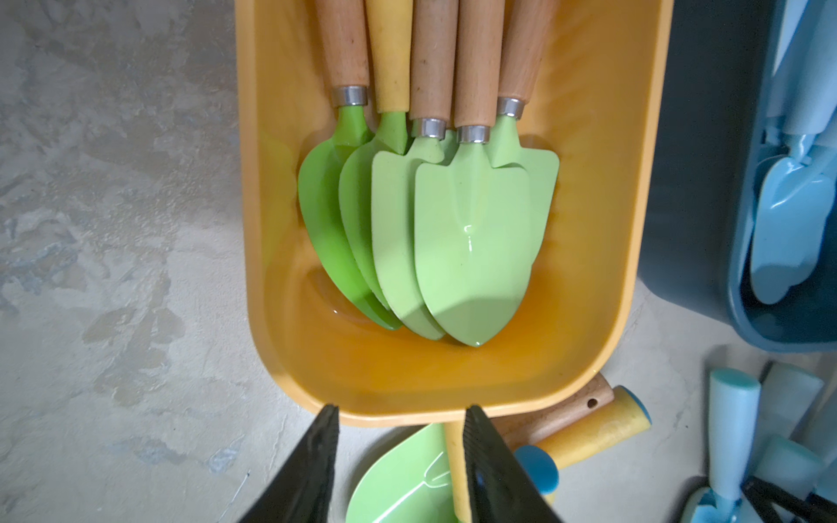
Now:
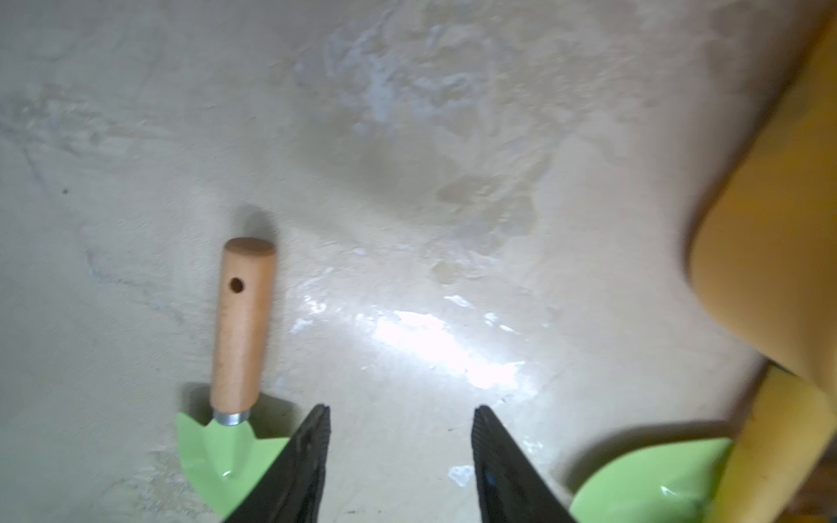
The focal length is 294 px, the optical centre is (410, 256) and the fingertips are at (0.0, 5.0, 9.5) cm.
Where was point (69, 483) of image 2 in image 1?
out of view
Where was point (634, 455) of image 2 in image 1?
[384, 457]
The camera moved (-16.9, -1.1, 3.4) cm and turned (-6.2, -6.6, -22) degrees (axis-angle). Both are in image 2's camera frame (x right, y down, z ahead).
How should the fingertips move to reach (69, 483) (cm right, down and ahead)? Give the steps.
Match in image 1: out of view, so can't triangulate
Estimated depth: about 18.9 cm
Right of the camera: about -22.1 cm
Down from the camera: about 13.8 cm
Offset = (right, down, depth) - fingertips = (-22.1, 13.8, 18.9) - (0.0, 5.0, 9.5) = (-22.1, 8.8, 9.4) cm
Between the fingers? no
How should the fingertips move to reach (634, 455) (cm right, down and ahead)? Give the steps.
Match in image 1: (384, 457)
Lens distortion: small
Corrected for the turn = (384, 457) rotated by (6.2, 6.6, 22) degrees = (356, 395)
Parallax in x = 356 - 634 = -278 px
Pixels from centre = 356 - 410 = -54 px
Depth = (focal length * move right - pixels from centre * move ahead) / parallax = (294 * (-16.9) - (-54) * 3.4) / (-278) = (-4968.6 - (-183.6)) / (-278) = -4785 / (-278) = 17.2 cm
Right of the camera: about 13.2 cm
Down from the camera: about 11.0 cm
Offset = (right, down, depth) - fingertips = (13.2, 11.0, 17.2) - (0.0, 5.0, 9.5) = (13.2, 6.0, 7.7) cm
Between the fingers? no
